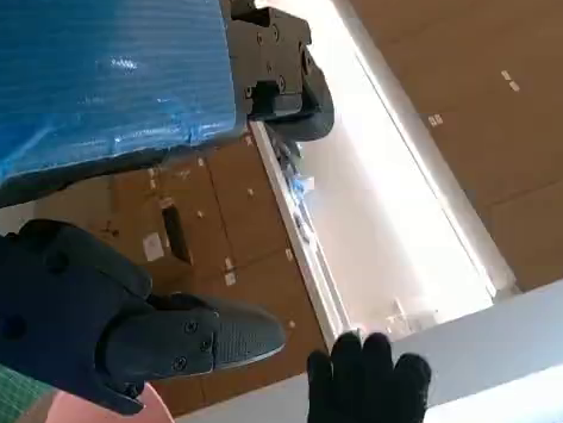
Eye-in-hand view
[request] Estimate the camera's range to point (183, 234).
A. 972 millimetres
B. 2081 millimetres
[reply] B.
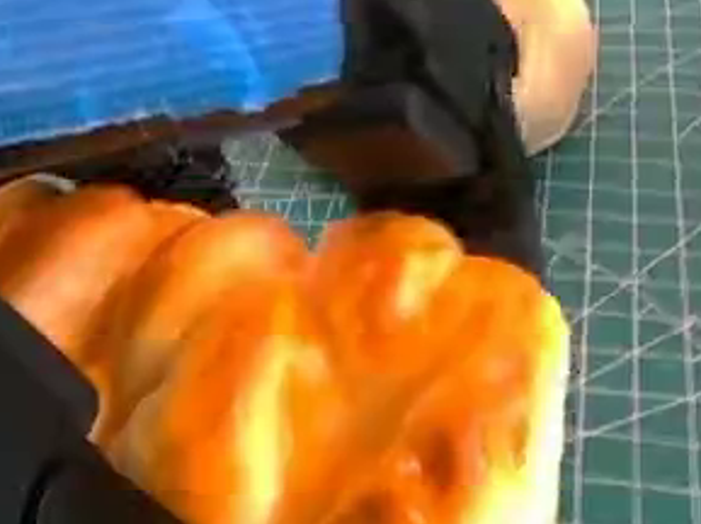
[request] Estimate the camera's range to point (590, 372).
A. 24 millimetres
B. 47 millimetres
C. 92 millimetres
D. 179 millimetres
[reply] D.
